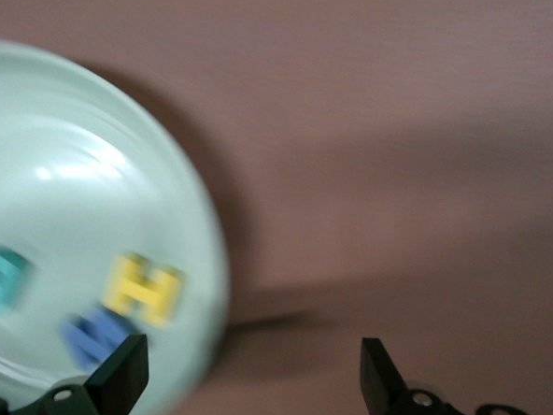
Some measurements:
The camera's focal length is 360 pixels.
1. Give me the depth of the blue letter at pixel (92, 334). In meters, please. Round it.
Approximately 0.20 meters.
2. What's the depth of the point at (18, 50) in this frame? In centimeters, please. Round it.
Maybe 15 centimeters.
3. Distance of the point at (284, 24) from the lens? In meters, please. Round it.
I'd say 0.17 meters.
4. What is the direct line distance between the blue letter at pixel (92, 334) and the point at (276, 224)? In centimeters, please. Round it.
Estimated: 12 centimeters.
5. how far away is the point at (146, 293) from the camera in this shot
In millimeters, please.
Around 184 millimeters.
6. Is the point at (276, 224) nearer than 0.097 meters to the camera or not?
No
